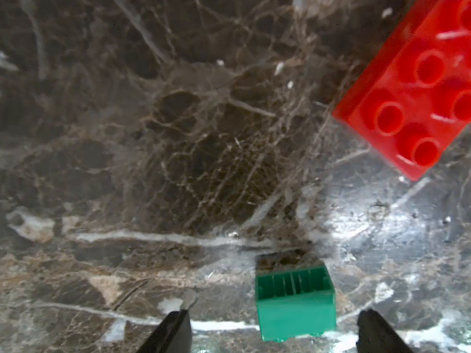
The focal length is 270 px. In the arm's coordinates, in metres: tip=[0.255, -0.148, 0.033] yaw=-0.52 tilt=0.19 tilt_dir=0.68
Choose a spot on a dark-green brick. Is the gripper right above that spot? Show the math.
Dark-green brick: pixel (292, 300)
Where the gripper would land: (271, 303)
Offset right in the image ~ 0.008 m
Offset up in the image ~ 0.001 m
Image right, in the arm's axes = (cos(yaw), sin(yaw)) = (cos(-0.52), sin(-0.52)) = (0.868, -0.497)
Image up, in the arm's axes = (-sin(yaw), cos(yaw)) = (0.497, 0.868)
Move = offset right * image right + offset up * image up = 0.008 * (0.868, -0.497) + 0.001 * (0.497, 0.868) = (0.007, -0.003) m
Goal = tip + move = (0.255, -0.148) + (0.007, -0.003) = (0.262, -0.151) m
Length of the move = sqrt(0.007**2 + (-0.003)**2) = 0.008 m
Lined up (within 0.02 m)? 0.008 < 0.02, so yes
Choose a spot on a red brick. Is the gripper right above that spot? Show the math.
Red brick: pixel (447, 57)
Where the gripper would land: (271, 303)
Offset right in the image ~ 0.051 m
Offset up in the image ~ 0.084 m
Image right, in the arm's axes = (cos(yaw), sin(yaw)) = (cos(-0.52), sin(-0.52)) = (0.868, -0.497)
Image up, in the arm's axes = (-sin(yaw), cos(yaw)) = (0.497, 0.868)
Move = offset right * image right + offset up * image up = 0.051 * (0.868, -0.497) + 0.084 * (0.497, 0.868) = (0.086, 0.048) m
Goal = tip + move = (0.255, -0.148) + (0.086, 0.048) = (0.341, -0.100) m
Length of the move = sqrt(0.086**2 + 0.048**2) = 0.098 m
Lined up (within 0.02 m)? 0.098 >= 0.02, so no
